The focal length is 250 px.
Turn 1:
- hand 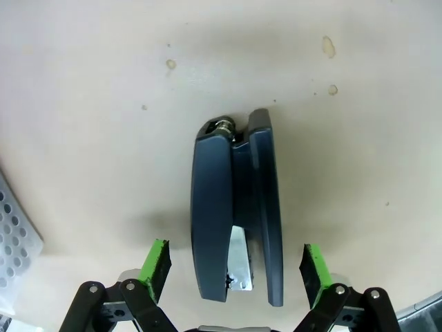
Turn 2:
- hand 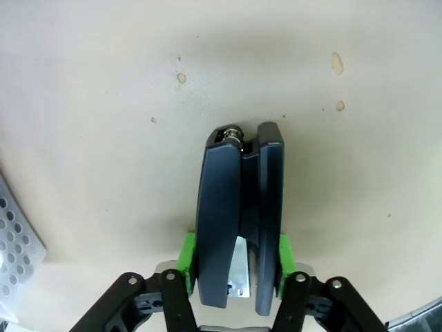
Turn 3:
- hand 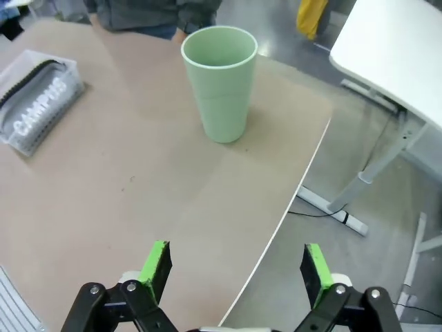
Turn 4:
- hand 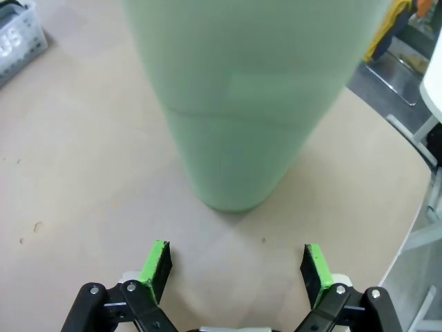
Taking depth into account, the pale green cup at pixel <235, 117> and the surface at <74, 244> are 16.3 cm apart.
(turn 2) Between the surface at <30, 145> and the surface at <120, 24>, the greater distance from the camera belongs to the surface at <30, 145>.
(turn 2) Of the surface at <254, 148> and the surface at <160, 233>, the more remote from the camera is the surface at <160, 233>.
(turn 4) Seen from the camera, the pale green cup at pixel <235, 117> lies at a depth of 7.2 cm.
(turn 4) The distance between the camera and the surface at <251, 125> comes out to 7.6 cm.
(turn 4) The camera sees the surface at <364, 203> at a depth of 18.3 cm.
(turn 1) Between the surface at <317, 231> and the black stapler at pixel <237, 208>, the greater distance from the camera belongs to the surface at <317, 231>.
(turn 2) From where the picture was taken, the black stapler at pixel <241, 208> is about 10.8 cm away.
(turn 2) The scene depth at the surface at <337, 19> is 9.7 cm.
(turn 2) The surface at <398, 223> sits 14.8 cm from the camera.
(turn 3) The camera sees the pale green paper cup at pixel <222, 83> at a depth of 26.1 cm.
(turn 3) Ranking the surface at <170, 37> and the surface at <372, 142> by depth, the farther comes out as the surface at <372, 142>.
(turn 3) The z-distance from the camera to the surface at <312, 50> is 175.9 cm.
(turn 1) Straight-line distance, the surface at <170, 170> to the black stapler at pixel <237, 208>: 4.7 cm.
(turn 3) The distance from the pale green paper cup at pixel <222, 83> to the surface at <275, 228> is 20.1 cm.
